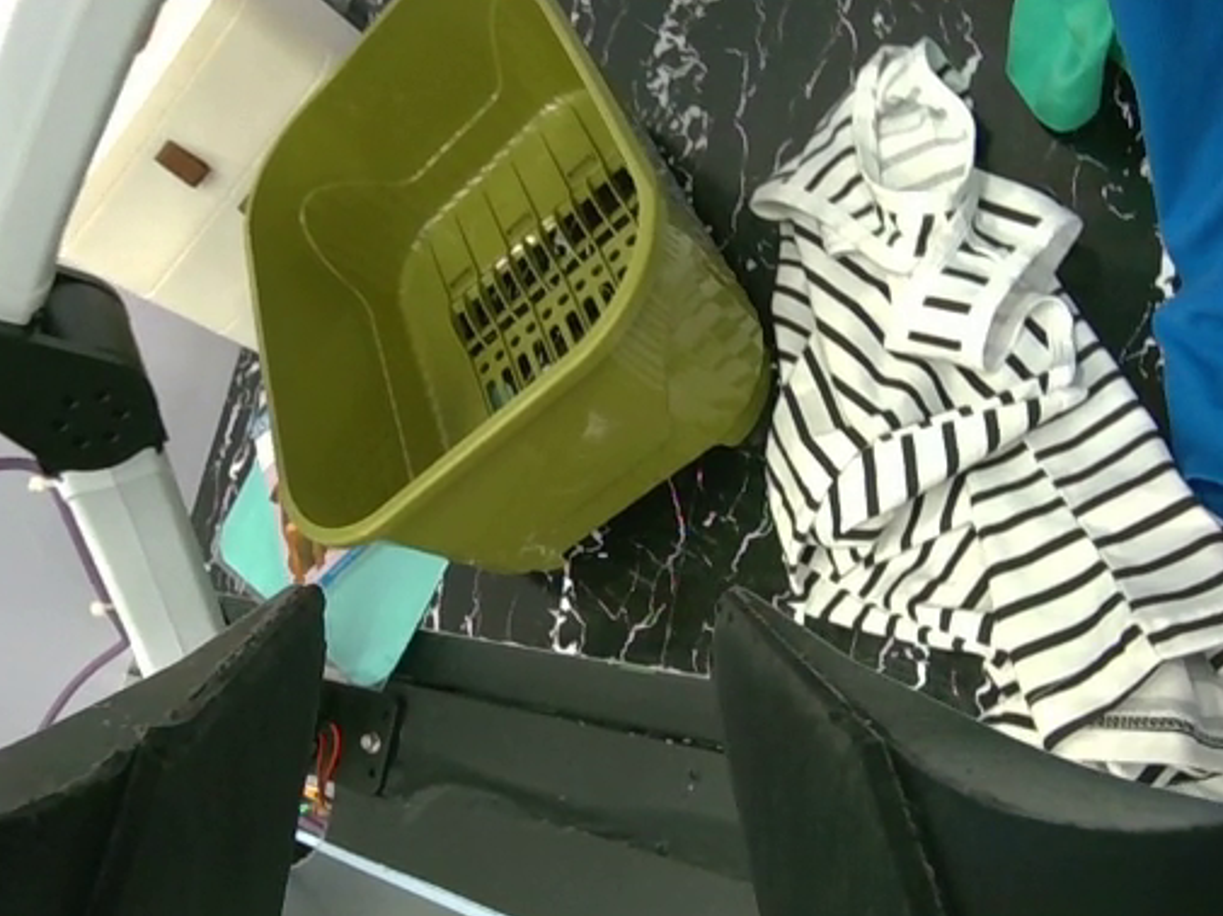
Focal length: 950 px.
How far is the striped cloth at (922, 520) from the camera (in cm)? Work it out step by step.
Physical size ~ 18.3 cm
Edges: (794, 600), (1130, 392)
Size in the image = sqrt((1130 - 794)**2 + (600 - 392)**2) = 395 px
Distance from the camera = focal length * physical size / size in the image = 950 * 18.3 / 395 = 44.0 cm
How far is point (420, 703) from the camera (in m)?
0.664
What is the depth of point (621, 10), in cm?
76.6
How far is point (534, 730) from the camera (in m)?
0.594
